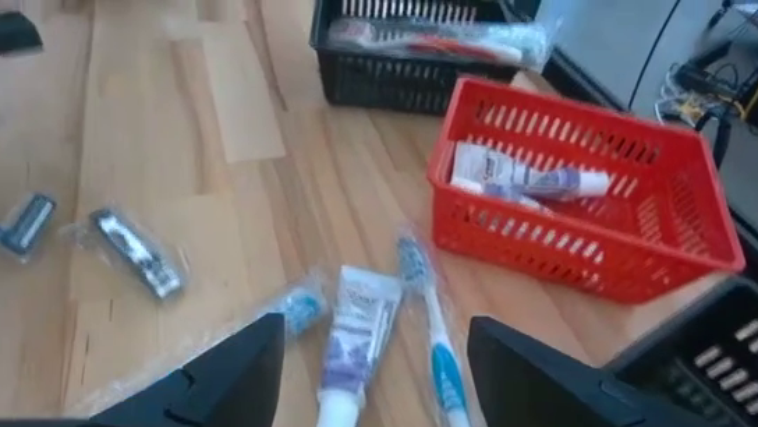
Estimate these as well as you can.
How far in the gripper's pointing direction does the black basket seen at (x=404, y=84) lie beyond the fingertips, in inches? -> 10.3 in.
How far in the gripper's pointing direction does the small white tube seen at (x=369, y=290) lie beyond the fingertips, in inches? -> 5.0 in.
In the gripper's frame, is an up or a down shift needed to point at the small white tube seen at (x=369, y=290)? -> Down.
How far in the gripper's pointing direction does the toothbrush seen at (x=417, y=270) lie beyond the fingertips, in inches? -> 5.3 in.
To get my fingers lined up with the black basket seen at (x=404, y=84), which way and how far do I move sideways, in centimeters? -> 3.4 cm to the right.
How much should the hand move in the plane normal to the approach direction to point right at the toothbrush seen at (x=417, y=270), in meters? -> 0.030 m to the right, then 0.041 m down.
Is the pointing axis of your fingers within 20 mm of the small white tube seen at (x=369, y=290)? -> No.
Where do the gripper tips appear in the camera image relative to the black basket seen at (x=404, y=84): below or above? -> Below.
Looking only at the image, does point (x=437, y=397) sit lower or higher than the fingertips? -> Lower.
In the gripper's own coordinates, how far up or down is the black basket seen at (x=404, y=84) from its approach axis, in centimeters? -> 5.5 cm up.
